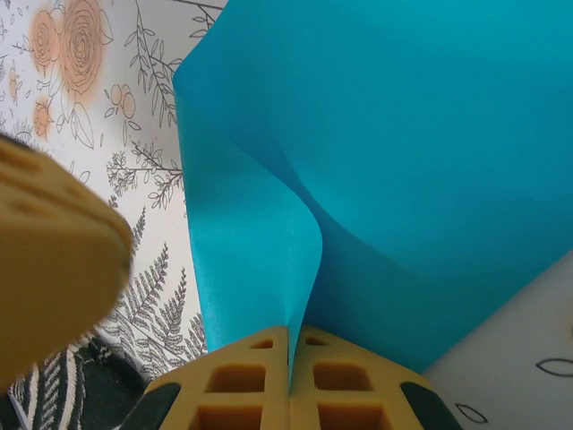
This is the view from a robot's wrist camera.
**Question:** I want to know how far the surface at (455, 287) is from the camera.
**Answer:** 6.9 cm

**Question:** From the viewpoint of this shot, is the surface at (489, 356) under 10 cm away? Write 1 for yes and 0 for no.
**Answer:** 1

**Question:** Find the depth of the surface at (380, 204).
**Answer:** 7.5 cm

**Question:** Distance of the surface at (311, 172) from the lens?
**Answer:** 8.4 cm

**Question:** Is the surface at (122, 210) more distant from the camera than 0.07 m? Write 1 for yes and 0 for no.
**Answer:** 1

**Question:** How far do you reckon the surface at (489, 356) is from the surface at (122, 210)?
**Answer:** 13.5 cm

